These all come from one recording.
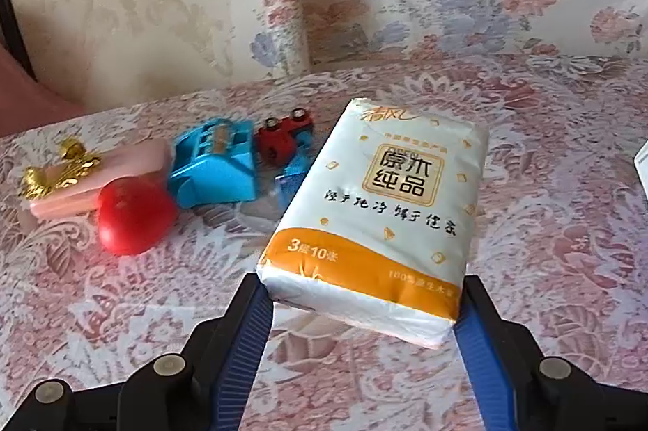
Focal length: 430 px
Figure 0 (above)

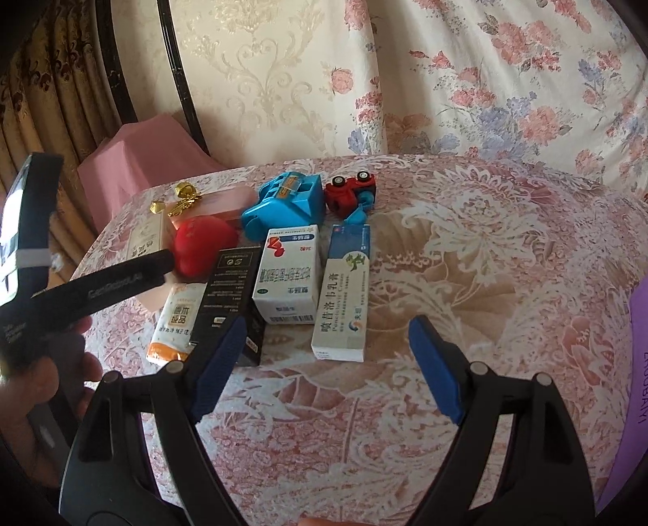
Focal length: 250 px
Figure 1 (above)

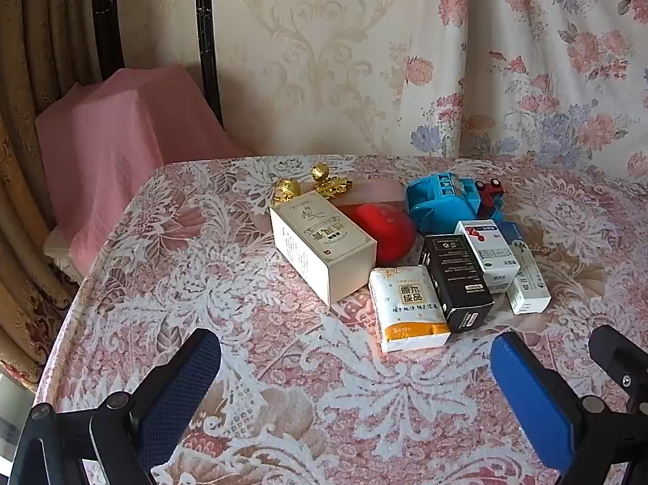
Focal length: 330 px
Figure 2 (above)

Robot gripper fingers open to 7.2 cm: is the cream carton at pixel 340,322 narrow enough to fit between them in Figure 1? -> Yes.
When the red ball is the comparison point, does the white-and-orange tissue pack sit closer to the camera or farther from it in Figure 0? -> Closer.
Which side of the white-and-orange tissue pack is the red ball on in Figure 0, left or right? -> Left.
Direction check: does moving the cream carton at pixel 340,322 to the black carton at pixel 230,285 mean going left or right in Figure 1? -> Left.
